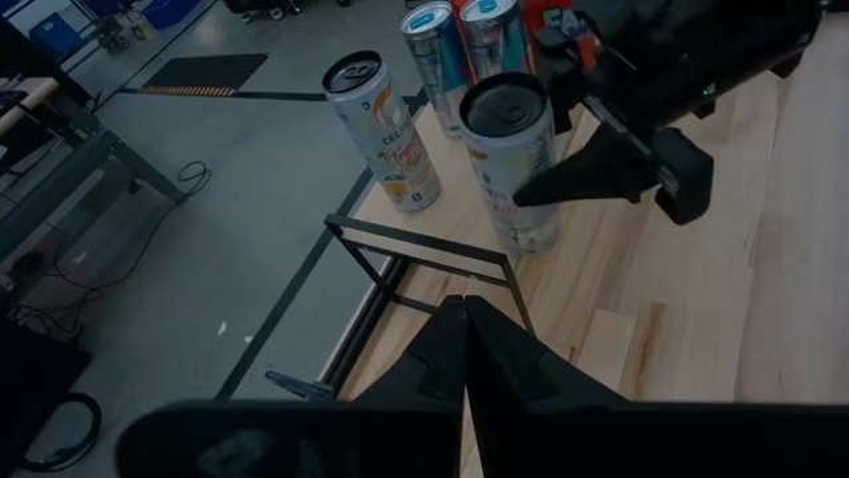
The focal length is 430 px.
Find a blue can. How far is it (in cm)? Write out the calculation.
Pixel: (496, 41)
Endpoints: (467, 43), (523, 31)
Size in pixels = √((523 − 467)² + (43 − 31)²) = 57 px
Real size ≈ 5.0 cm
Distance = focal length × real size / size in pixels = 430 × 5.0 / 57 = 37.7 cm
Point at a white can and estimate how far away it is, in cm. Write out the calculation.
Pixel: (506, 106)
Endpoints: (473, 168), (555, 159)
Size in pixels = √((555 − 473)² + (168 − 159)²) = 82 px
Real size ≈ 5.4 cm
Distance = focal length × real size / size in pixels = 430 × 5.4 / 82 = 28.3 cm
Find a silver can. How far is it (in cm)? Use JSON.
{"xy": [364, 98], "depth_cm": 34.0}
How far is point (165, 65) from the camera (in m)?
3.92
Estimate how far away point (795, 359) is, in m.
0.39
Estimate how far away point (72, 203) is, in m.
2.40
